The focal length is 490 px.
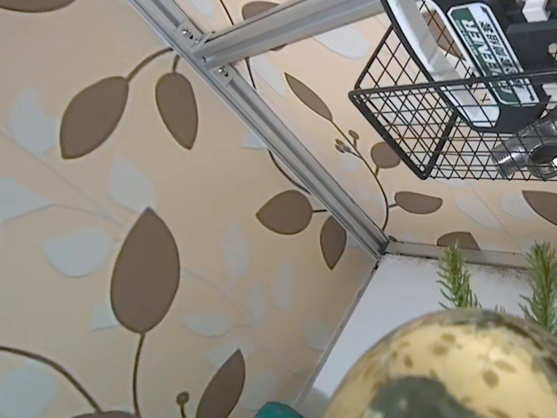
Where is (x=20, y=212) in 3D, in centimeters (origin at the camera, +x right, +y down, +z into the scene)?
(-27.4, 0.2, 70.8)

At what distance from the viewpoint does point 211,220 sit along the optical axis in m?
0.810

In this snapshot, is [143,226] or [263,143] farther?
[263,143]

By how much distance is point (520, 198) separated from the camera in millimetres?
557

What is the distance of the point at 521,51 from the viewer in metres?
0.233

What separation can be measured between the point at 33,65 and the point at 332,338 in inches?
22.25

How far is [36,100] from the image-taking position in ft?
2.333

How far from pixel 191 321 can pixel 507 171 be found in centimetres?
60.6

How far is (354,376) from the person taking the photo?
9.2 centimetres

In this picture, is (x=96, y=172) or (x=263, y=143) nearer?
(x=96, y=172)

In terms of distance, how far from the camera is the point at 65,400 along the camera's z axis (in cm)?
73.5

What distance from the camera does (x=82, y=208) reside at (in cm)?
73.5

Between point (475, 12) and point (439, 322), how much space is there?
0.663ft

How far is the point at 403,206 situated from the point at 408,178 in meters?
0.085

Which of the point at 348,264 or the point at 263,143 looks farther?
the point at 348,264

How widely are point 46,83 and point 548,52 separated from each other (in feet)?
2.068

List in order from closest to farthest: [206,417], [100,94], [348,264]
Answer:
1. [100,94]
2. [206,417]
3. [348,264]

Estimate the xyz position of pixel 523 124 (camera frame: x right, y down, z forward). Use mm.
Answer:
(153, -51, 282)

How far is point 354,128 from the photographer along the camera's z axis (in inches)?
27.38

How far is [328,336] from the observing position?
2.994ft

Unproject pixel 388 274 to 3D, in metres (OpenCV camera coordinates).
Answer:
(0.190, 0.107, 0.840)

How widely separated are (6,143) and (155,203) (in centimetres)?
16.4

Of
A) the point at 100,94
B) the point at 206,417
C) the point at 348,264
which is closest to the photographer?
the point at 100,94
